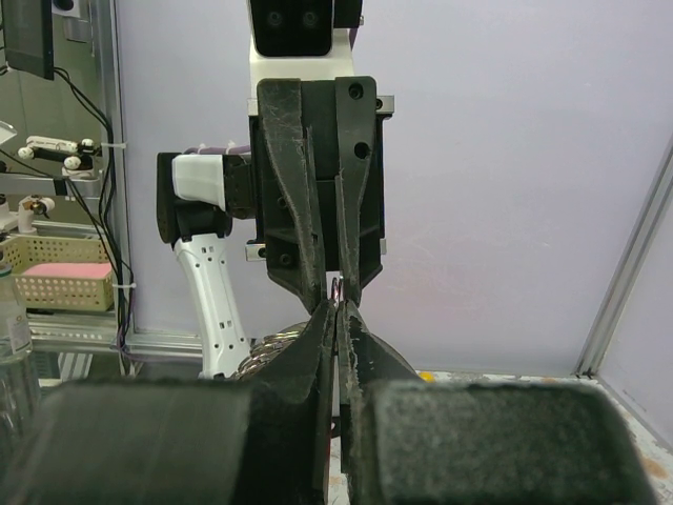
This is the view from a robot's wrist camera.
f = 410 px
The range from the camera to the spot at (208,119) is 69.1 cm.
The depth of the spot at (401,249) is 81.5 cm.
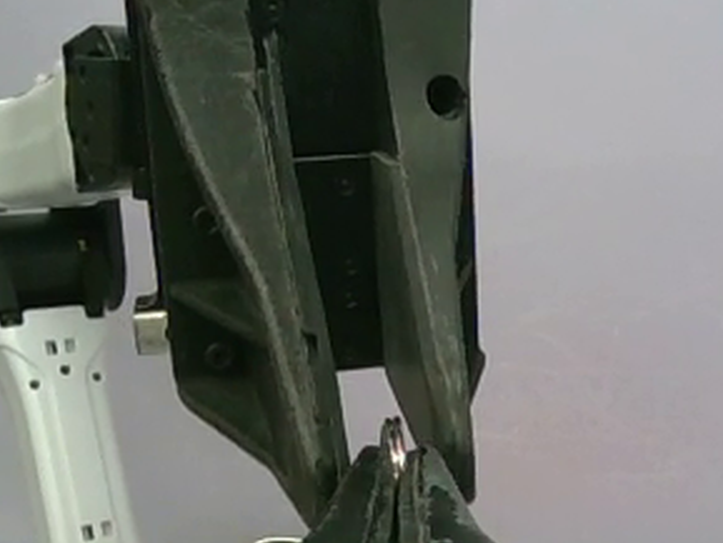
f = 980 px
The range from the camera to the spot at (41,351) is 53.7 cm.
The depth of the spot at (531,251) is 80.1 cm.
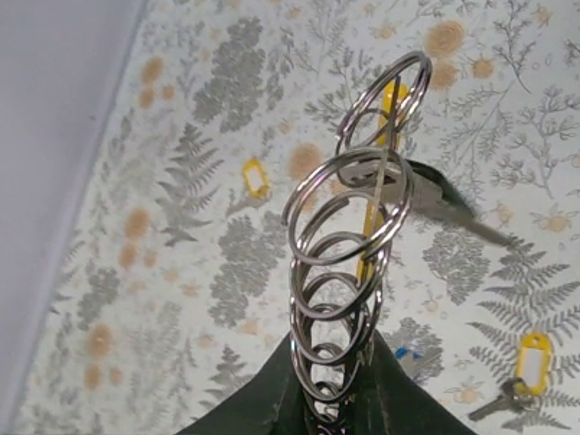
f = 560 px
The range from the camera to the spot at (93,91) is 81.8 cm.
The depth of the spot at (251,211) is 61.0 cm.
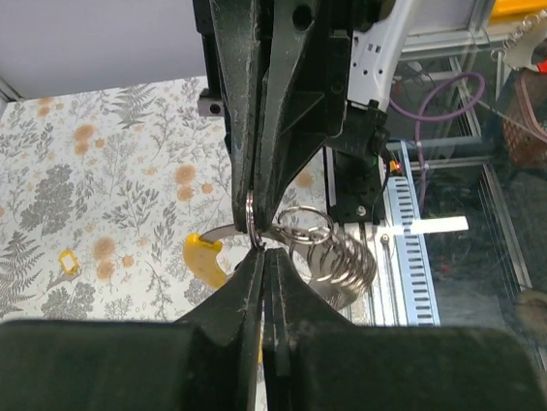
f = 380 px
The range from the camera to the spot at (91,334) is 3.3 cm.
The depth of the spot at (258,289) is 9.9 cm.
